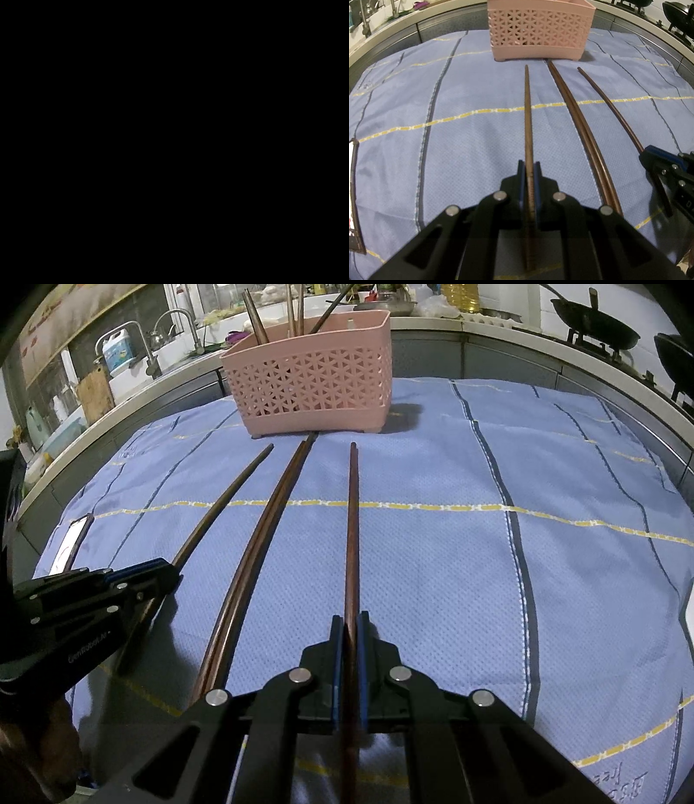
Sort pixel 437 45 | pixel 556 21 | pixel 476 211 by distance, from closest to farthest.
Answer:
pixel 476 211, pixel 556 21, pixel 437 45

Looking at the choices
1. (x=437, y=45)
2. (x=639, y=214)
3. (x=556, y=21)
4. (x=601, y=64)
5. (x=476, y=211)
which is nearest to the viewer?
(x=476, y=211)

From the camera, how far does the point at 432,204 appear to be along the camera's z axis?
104 mm

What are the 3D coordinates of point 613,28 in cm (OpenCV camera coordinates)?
(43.3, -52.5, 47.3)

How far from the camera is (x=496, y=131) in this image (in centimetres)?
14.6

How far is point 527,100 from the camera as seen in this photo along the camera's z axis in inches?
6.55

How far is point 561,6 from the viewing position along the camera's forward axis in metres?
0.143

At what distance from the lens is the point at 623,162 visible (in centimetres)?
13.3

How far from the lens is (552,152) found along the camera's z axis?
5.39 inches

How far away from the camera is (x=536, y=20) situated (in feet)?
0.532

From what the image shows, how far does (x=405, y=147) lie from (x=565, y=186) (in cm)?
16.6

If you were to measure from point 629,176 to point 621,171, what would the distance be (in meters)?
0.012

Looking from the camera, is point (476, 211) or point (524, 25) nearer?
point (476, 211)

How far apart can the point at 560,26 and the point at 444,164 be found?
230mm

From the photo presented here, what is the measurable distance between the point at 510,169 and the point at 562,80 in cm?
13.8

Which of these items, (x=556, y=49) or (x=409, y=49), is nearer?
(x=556, y=49)

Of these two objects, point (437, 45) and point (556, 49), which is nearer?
point (556, 49)

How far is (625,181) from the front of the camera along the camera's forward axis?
12.2cm

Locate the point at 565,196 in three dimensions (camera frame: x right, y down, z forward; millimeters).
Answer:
(24, 32, 78)

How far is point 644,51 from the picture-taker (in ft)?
1.013

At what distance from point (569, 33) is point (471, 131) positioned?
0.199 m

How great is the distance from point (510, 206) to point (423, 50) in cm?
38.0

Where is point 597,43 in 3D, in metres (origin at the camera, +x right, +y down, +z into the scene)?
(0.194, -0.247, 0.298)
